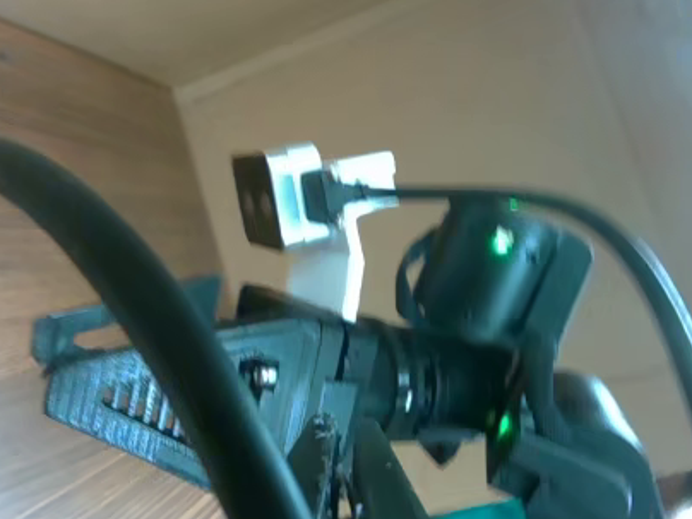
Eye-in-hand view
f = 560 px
Pixel (x=146, y=156) has a depth from the camera of 812 mm.
As far as I can tell, pixel (x=105, y=432) is 167 mm from the camera.
Looking through the camera, pixel (x=194, y=232) is about 884 mm away.
Pixel (x=158, y=288) appears at a camera distance of 63 mm.
